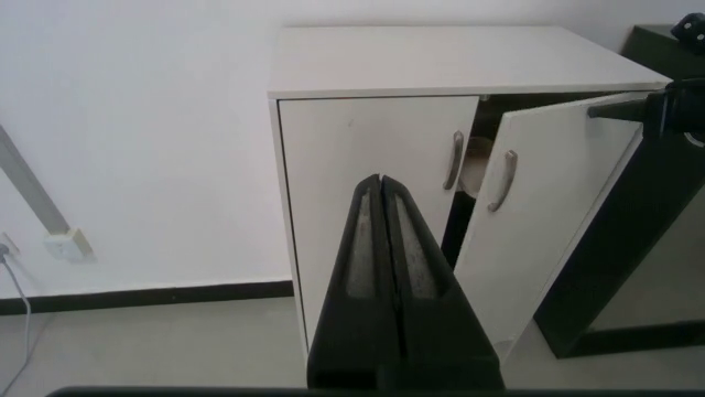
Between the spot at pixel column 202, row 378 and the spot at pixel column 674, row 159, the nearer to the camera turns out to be the spot at pixel column 674, row 159.
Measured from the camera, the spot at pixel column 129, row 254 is 33 in away.
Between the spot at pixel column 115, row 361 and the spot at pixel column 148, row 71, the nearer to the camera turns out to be the spot at pixel column 148, row 71.
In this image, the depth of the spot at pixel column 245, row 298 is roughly 38 in.
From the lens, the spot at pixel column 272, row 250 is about 35 in away.
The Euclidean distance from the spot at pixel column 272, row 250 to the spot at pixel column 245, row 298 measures 8 in.
